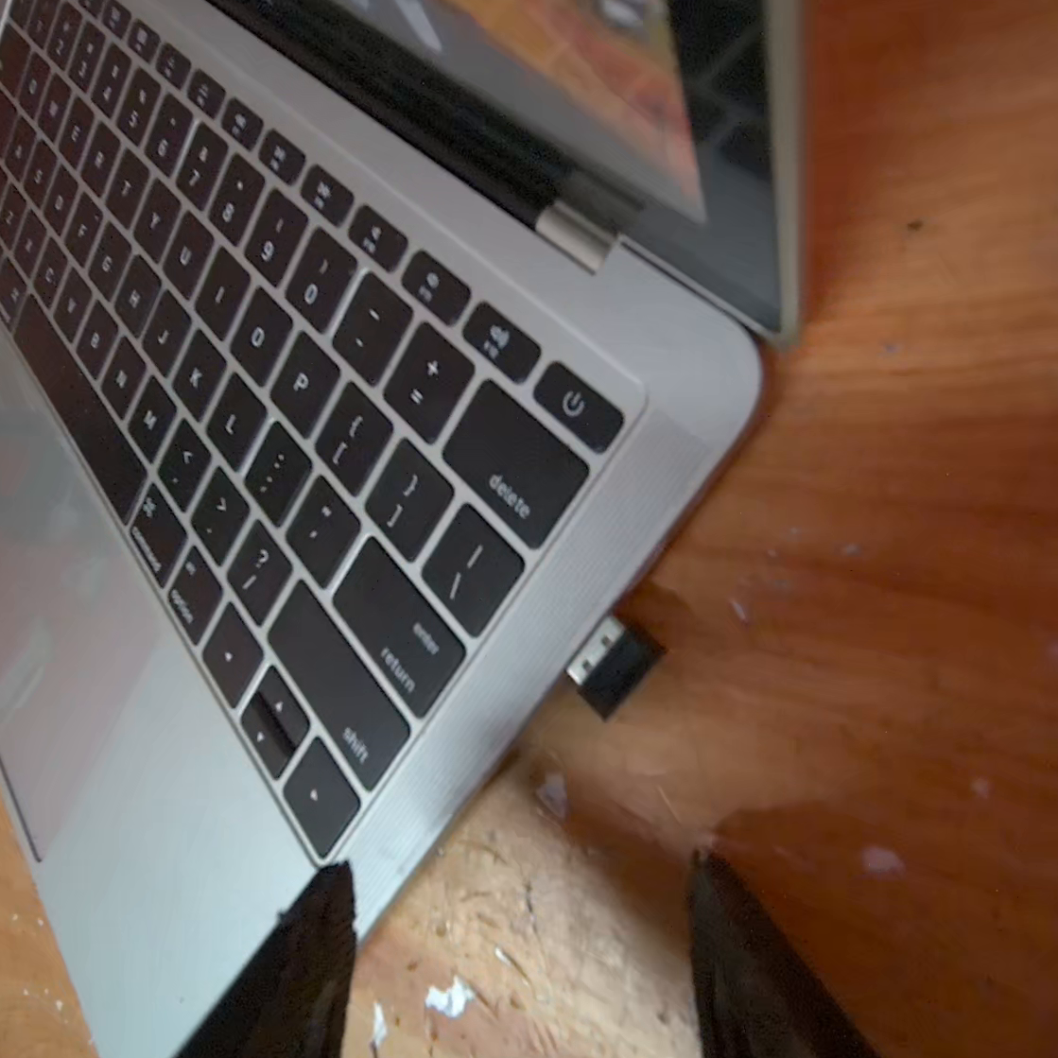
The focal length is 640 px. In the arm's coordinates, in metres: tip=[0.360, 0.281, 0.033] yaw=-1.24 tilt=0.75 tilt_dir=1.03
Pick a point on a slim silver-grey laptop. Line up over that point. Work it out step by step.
Slim silver-grey laptop: pixel (314, 397)
Going straight down, the gripper lands at: (572, 865)
Gap right in the picture ≈ -0.057 m
Gap up in the picture ≈ 0.081 m
Picture right, in the arm's axes = (cos(yaw), sin(yaw)) = (cos(-1.24), sin(-1.24)) = (0.325, -0.946)
Picture up, in the arm's axes = (-sin(yaw), cos(yaw)) = (0.946, 0.325)
Move = gap right × picture right + gap up × picture up = -0.057 × (0.325, -0.946) + 0.081 × (0.946, 0.325) = (0.058, 0.080) m
New position = tip + move = (0.360, 0.281) + (0.058, 0.080) = (0.418, 0.361) m
Distance to move = √(0.058² + 0.080²) = 0.099 m
Lined up before the move (within 0.02 m)? 0.099 ≥ 0.02, so no
